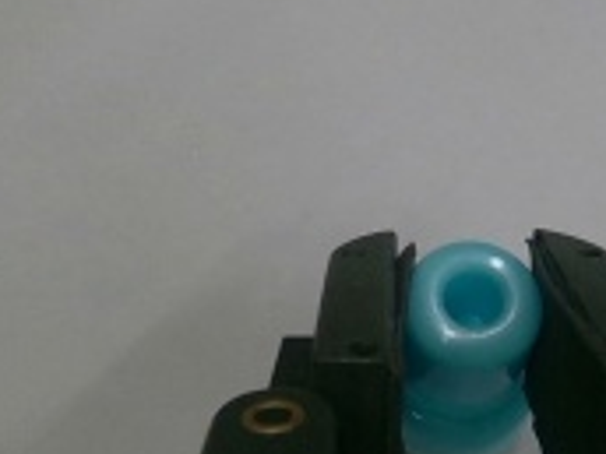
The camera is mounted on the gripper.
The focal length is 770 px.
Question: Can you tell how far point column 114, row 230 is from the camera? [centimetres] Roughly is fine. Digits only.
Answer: 14

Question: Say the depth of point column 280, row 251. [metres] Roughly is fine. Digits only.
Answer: 0.14

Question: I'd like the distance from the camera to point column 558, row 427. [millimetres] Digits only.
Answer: 79

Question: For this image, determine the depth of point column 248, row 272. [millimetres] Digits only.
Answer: 136

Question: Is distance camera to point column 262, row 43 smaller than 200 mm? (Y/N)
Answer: Y

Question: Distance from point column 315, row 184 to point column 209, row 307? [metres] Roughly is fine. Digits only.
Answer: 0.03

